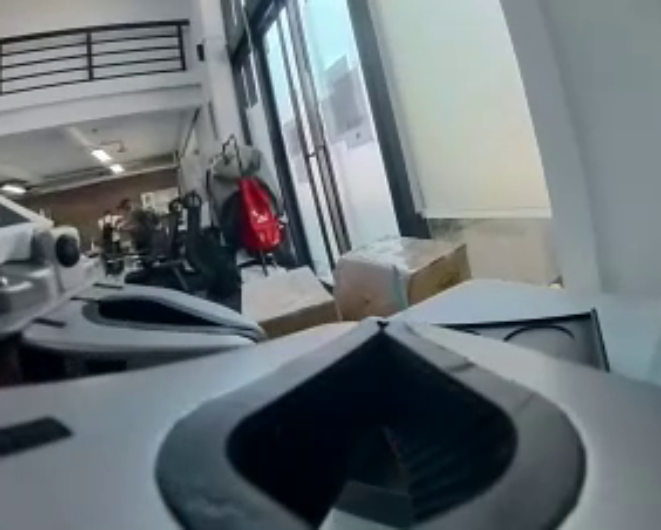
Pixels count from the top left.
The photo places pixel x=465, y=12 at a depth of 101 cm.
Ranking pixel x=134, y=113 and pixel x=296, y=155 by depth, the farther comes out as pixel x=134, y=113.
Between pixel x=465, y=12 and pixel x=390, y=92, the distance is 57 cm.
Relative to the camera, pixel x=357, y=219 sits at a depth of 220 cm.
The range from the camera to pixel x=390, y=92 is 153 cm.
